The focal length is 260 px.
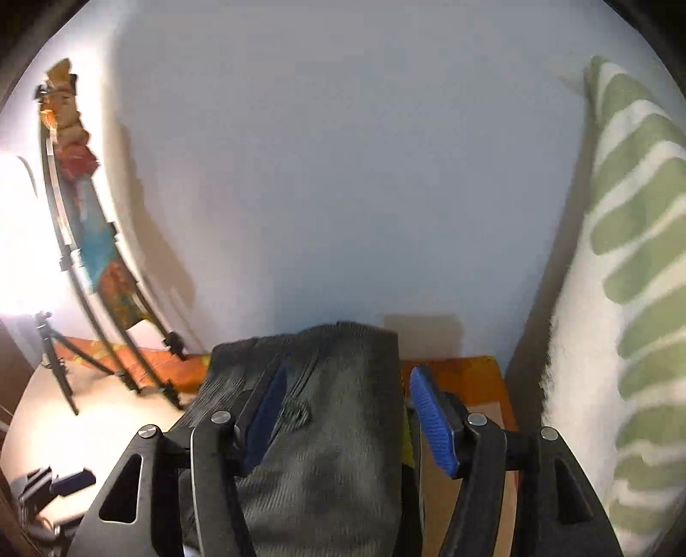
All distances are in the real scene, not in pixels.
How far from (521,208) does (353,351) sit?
0.219 meters

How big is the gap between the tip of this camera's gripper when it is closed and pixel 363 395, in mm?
94

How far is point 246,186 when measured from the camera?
22.0 cm

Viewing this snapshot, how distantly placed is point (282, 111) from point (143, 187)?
188mm

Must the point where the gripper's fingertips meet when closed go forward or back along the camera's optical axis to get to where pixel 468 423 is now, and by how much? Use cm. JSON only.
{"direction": "back", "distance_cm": 6.0}

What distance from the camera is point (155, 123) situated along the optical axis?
0.564ft

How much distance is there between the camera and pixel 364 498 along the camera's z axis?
14.6 centimetres

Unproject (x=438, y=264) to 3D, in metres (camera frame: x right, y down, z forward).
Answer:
(0.094, -0.032, 0.258)

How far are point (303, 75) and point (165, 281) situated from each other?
0.301 metres

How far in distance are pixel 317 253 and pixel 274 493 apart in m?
0.220

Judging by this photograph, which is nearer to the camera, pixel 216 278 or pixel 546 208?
pixel 546 208

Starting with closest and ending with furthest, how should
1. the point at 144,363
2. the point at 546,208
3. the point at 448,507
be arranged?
the point at 448,507 → the point at 546,208 → the point at 144,363

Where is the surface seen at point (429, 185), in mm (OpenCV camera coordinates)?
(73, -96, 209)

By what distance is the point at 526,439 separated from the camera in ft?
0.200

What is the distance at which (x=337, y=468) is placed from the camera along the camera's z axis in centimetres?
16.7

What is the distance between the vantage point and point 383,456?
17.2 cm

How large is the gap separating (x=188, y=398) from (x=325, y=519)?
0.915ft

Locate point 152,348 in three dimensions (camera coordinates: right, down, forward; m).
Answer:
(-0.369, 0.101, 0.397)

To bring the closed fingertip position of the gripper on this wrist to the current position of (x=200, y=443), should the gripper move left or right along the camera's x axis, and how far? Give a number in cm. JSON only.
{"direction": "left", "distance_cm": 4.4}

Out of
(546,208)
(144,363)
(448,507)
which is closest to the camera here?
(448,507)

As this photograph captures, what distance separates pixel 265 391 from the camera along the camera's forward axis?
0.305 ft

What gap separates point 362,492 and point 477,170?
0.277 m

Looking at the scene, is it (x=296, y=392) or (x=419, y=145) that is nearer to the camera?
(x=419, y=145)

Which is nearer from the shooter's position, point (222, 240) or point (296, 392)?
point (296, 392)

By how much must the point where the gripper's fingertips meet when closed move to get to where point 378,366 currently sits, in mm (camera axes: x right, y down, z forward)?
(28, 27, 98)

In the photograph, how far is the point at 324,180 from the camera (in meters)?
0.215

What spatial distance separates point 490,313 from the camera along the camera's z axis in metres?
0.292
